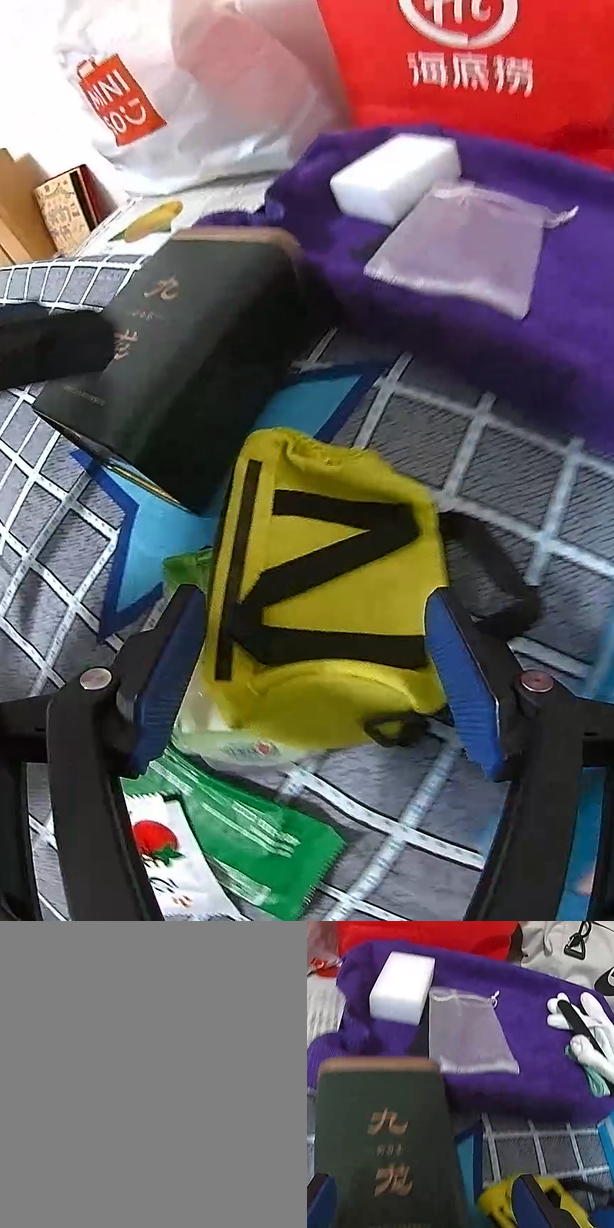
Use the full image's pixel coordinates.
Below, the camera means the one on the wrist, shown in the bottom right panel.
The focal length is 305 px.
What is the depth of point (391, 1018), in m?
0.289
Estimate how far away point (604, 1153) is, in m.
0.257
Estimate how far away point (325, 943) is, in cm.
34.3
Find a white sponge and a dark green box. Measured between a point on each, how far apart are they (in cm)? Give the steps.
White sponge: pixel (402, 986), depth ~ 27.9 cm
Dark green box: pixel (391, 1162), depth ~ 15.3 cm
Gap across the image ~ 14.1 cm
Depth gap = 27.9 - 15.3 = 12.6 cm
Straight-line distance = sqrt(gap across the image**2 + depth gap**2) = sqrt(14.1**2 + 12.6**2) = 18.9 cm
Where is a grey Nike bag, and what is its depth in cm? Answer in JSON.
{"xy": [603, 953], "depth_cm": 34.2}
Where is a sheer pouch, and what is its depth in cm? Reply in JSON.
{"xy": [468, 1036], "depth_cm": 28.6}
